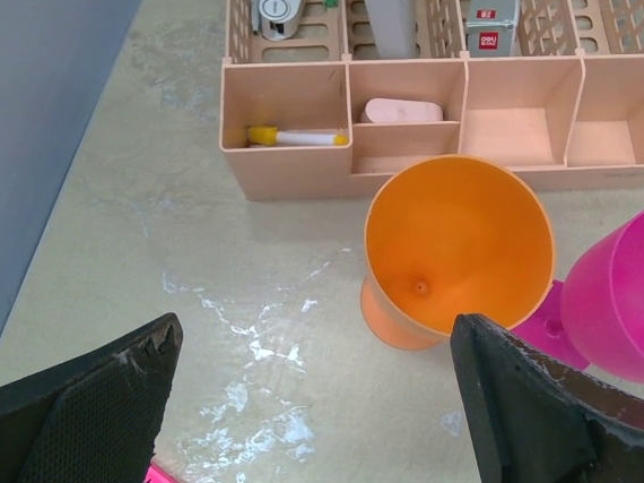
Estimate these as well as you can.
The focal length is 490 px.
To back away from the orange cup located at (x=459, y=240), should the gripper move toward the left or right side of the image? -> left
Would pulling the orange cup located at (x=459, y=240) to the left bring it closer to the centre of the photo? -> yes
